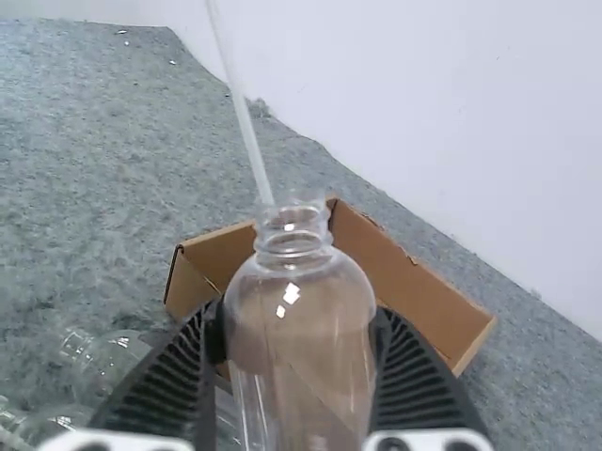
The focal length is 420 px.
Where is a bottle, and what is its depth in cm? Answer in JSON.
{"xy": [299, 303], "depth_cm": 11.2}
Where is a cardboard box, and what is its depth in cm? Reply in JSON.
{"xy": [199, 284], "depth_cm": 24.0}
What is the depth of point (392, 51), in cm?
46.4
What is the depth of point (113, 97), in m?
0.455
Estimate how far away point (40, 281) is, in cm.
25.5
